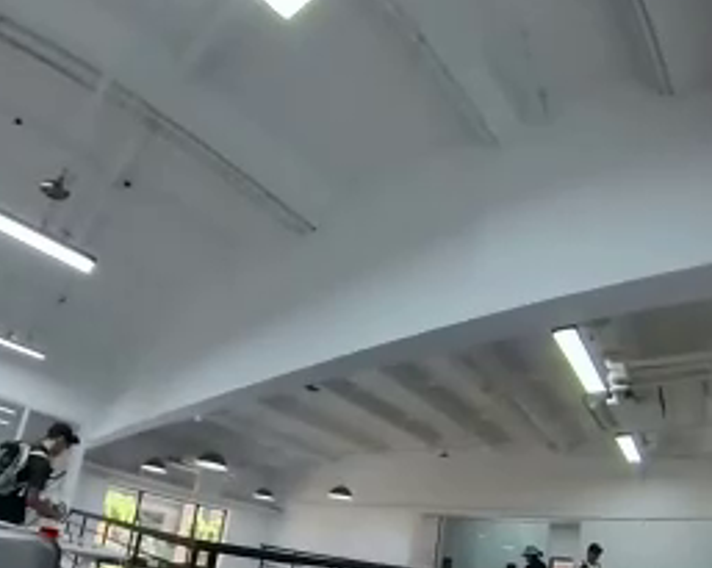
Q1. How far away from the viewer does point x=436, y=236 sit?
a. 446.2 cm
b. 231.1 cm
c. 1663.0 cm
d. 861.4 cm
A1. b

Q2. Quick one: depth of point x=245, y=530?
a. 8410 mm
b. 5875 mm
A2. b

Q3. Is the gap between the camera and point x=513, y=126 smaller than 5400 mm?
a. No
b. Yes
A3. b

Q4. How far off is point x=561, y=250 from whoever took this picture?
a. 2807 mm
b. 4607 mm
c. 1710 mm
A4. c

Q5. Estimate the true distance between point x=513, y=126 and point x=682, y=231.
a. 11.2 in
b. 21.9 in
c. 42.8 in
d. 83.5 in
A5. c

